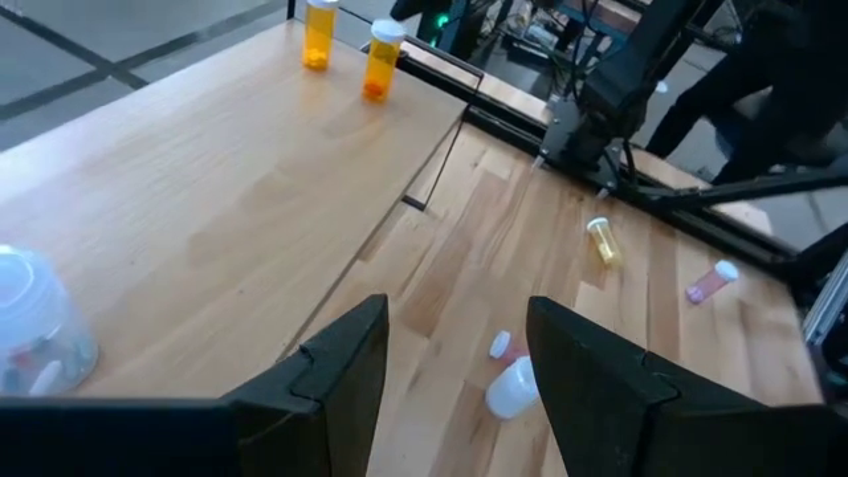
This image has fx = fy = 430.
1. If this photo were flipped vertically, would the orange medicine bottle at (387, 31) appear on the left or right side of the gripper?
Left
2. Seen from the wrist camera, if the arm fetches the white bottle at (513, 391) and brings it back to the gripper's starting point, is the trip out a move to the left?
No
